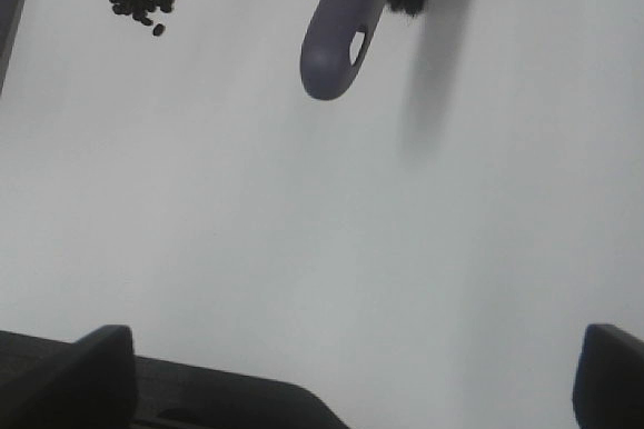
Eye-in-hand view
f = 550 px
- end effector to the brush handle at pixel column 339, row 40 axial: 176 mm
- sideways alignment to the brush handle at pixel column 339, row 40: 4 mm left
